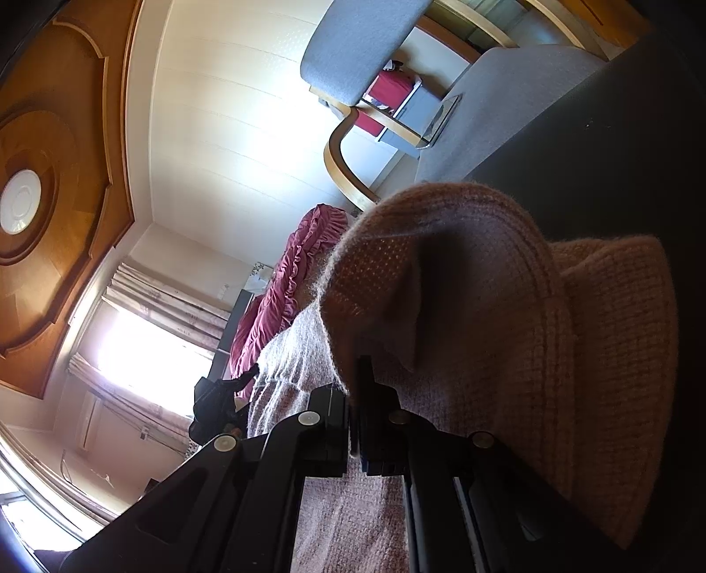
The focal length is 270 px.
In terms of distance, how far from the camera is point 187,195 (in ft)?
10.128

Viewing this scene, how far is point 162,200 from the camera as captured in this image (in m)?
3.187

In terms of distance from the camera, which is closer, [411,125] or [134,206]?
[411,125]

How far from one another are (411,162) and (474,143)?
193.8cm

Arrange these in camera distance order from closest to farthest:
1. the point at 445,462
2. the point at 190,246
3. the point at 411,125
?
the point at 445,462, the point at 411,125, the point at 190,246

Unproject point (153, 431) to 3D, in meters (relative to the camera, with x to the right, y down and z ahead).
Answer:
(-2.562, 1.793, 2.532)

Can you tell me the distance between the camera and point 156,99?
1.867m

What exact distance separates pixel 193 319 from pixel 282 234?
1.768 m

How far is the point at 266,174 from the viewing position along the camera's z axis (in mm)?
2784

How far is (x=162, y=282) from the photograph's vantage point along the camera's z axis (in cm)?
342.4

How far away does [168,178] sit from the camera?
9.378 ft

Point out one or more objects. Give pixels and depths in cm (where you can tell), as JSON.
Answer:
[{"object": "crimson ruffled cloth", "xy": [287, 282], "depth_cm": 169.4}, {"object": "dark sofa", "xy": [617, 154]}, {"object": "sweater", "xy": [507, 309]}, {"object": "bright curtained window", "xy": [145, 353]}]

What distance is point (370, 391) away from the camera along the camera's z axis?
0.095 meters

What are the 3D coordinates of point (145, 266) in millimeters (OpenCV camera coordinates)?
(-3186, -457, 3377)

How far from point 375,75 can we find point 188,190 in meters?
3.427

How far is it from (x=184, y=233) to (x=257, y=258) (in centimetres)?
134.2

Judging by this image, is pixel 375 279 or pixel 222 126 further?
pixel 222 126

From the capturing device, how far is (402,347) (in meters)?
0.121
